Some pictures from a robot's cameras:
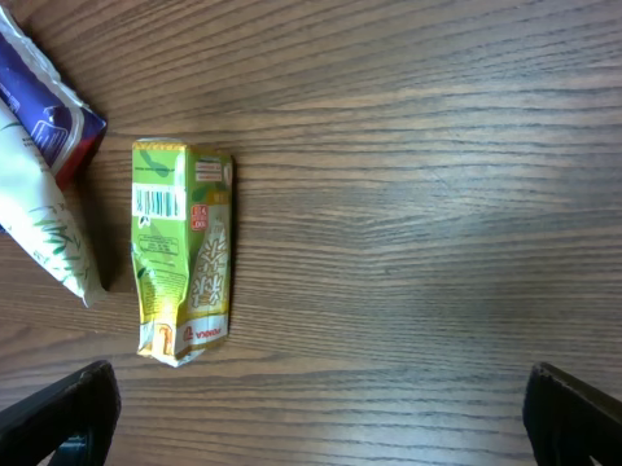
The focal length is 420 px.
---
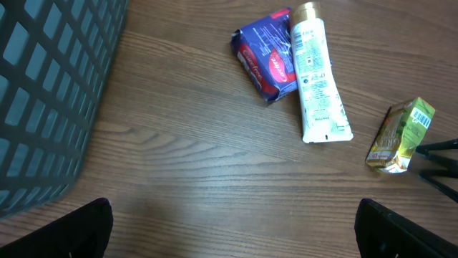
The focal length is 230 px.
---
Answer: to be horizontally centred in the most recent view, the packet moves left.
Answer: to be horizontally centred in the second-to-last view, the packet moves right.
